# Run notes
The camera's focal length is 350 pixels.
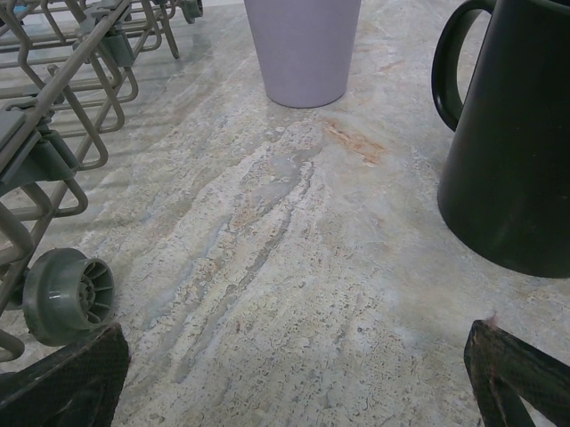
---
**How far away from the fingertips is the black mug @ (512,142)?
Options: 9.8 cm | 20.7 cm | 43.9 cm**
9.8 cm

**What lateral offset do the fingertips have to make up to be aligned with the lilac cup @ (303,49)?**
Right: 0.5 cm

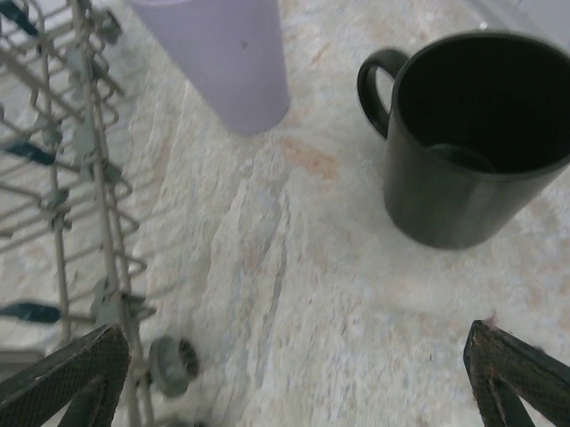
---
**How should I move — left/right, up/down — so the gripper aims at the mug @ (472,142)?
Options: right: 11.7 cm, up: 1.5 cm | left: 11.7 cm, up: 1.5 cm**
right: 11.7 cm, up: 1.5 cm

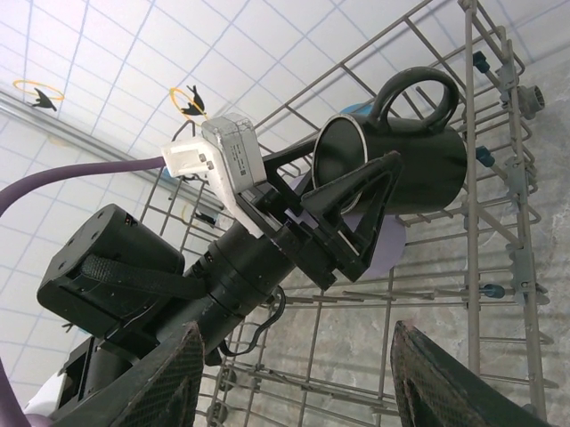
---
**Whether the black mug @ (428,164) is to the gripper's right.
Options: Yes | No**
Yes

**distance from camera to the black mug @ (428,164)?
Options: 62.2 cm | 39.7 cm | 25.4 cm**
25.4 cm

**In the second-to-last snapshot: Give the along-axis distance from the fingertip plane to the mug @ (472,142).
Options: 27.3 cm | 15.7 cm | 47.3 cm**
15.7 cm

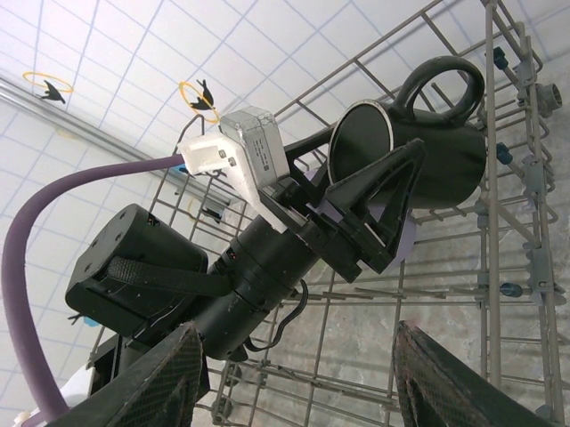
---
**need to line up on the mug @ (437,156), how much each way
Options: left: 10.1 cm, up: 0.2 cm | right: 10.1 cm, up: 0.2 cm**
right: 10.1 cm, up: 0.2 cm

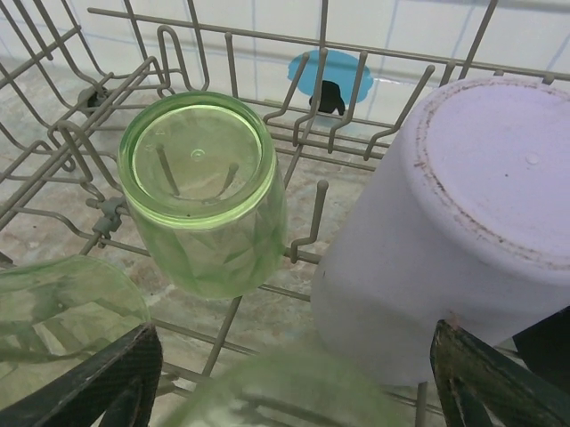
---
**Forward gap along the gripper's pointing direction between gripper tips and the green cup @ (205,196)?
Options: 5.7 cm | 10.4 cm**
5.7 cm

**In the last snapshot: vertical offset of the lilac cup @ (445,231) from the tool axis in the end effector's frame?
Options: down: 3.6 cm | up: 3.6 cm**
up: 3.6 cm

